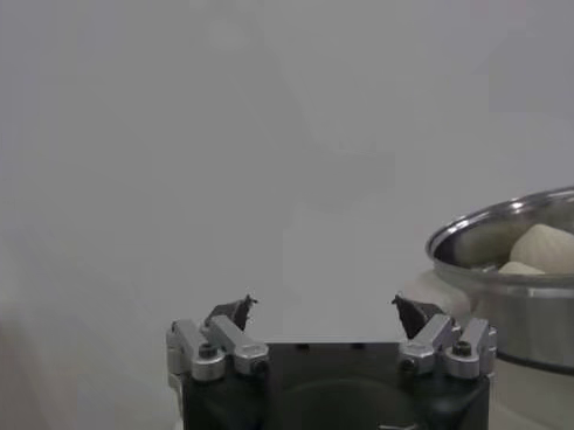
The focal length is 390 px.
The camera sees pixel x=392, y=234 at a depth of 0.654 m.
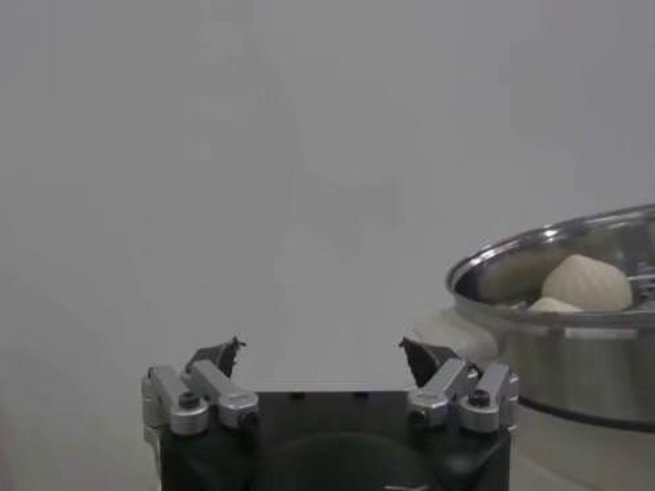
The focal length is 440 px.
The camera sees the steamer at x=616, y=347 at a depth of 0.265 m.
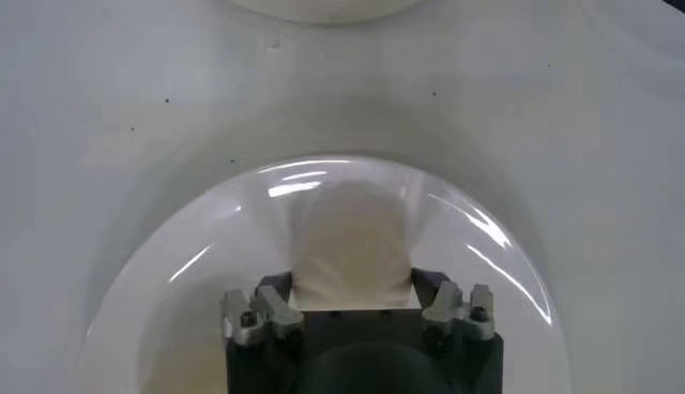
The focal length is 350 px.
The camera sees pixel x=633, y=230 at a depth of 0.279 m.
